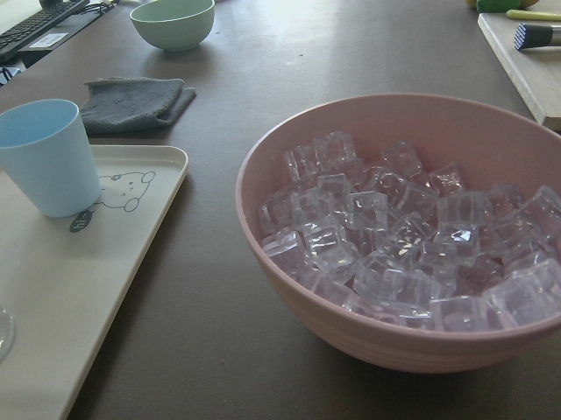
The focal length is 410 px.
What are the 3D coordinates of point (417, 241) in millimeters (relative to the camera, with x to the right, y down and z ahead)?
(81, 17, 242)

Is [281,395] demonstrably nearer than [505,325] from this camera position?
No

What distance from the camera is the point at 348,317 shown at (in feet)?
0.54

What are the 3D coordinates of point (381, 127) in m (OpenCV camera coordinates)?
(0.077, -0.066, 0.314)

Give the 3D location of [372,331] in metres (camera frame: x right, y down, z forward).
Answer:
(0.036, 0.048, 0.163)

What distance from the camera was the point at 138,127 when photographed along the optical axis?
0.47 meters

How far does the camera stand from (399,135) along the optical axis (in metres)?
0.31

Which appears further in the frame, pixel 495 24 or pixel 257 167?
pixel 495 24

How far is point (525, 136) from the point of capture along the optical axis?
264 mm

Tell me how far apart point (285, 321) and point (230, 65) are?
44.5cm

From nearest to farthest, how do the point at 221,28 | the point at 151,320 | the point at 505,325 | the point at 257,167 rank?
the point at 505,325
the point at 257,167
the point at 151,320
the point at 221,28

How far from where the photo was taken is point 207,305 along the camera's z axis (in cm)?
28.9

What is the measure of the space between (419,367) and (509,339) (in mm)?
42

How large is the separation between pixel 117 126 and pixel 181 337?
29.6 centimetres

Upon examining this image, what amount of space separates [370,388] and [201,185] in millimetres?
240

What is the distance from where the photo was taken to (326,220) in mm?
252

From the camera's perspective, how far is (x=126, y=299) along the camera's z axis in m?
0.30

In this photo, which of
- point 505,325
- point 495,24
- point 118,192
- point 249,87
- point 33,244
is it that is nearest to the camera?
point 505,325

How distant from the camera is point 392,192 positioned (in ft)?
0.90

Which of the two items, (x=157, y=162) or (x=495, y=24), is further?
(x=495, y=24)

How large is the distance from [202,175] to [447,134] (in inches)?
8.94

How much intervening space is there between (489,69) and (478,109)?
0.992 feet

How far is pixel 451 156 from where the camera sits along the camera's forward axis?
0.991 ft
